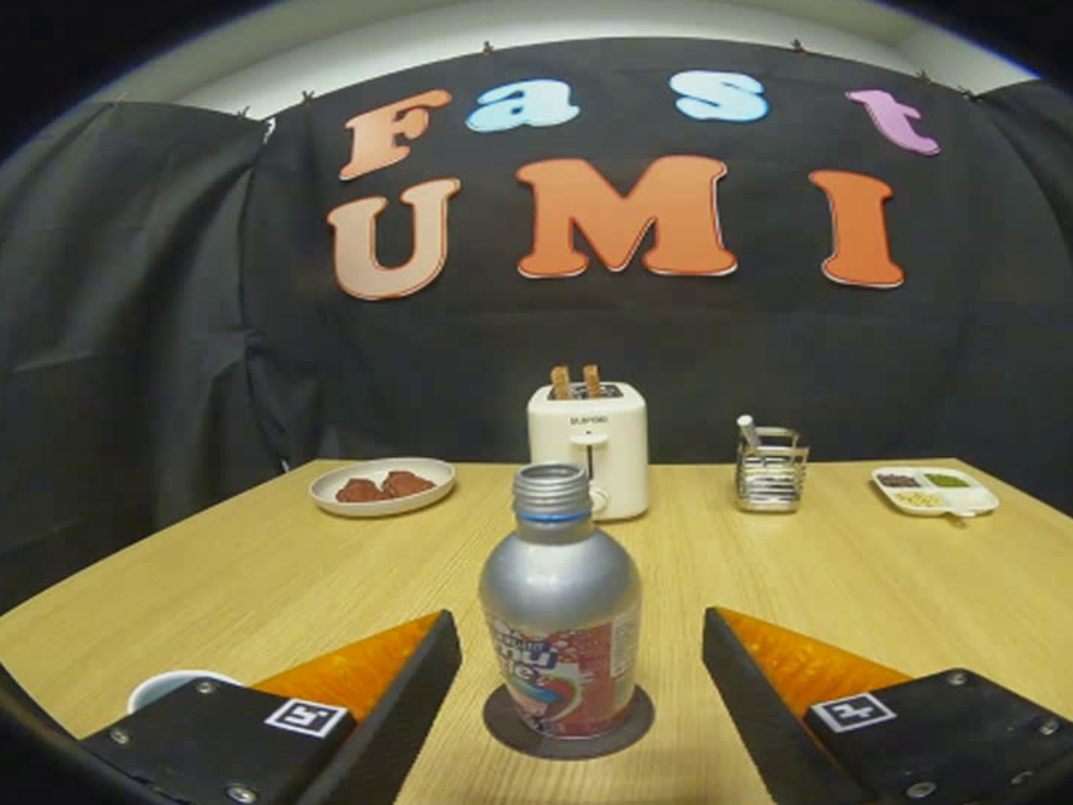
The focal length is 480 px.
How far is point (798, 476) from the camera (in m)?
0.567
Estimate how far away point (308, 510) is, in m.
0.661
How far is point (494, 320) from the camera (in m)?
0.909
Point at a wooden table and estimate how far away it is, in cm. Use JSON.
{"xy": [939, 581], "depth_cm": 35.0}
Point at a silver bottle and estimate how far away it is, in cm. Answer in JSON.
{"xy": [562, 608], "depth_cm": 19.0}
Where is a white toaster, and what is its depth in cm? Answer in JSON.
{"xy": [589, 447], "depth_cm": 58.8}
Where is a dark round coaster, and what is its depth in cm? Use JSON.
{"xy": [568, 734], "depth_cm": 23.0}
